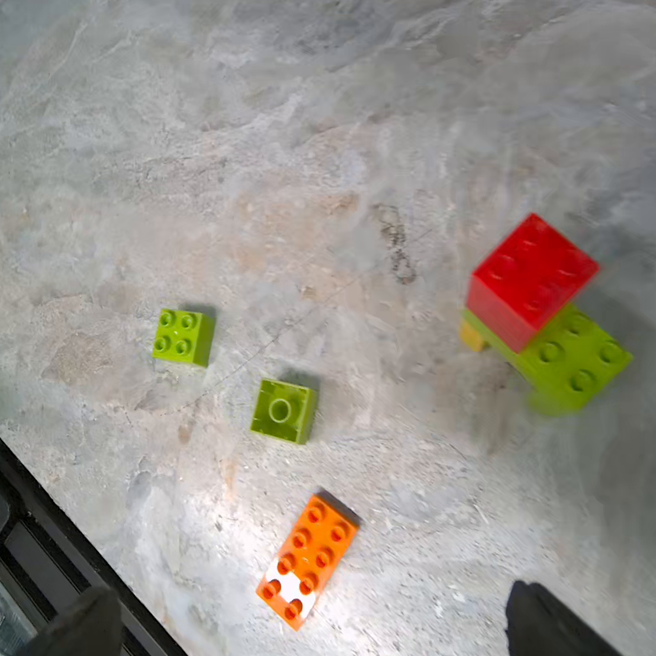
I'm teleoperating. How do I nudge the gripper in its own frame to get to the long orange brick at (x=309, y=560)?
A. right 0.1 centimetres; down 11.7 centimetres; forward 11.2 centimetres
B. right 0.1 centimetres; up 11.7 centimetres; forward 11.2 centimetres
A
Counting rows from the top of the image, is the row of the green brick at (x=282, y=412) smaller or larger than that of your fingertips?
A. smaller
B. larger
A
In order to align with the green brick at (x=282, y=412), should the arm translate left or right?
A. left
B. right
A
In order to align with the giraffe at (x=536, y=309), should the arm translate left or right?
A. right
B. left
A
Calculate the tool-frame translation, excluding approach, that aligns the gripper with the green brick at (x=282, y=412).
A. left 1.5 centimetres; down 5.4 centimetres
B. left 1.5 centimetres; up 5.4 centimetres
A
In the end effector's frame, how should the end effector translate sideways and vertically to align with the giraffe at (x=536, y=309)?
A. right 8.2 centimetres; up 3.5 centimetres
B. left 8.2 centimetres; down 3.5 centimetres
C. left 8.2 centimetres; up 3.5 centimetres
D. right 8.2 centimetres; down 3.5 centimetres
A
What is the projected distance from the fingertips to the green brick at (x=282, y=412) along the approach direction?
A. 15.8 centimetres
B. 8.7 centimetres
A
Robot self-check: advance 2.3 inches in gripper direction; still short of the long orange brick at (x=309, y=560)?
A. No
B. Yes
B
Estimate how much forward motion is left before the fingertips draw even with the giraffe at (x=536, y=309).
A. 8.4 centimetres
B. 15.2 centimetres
A
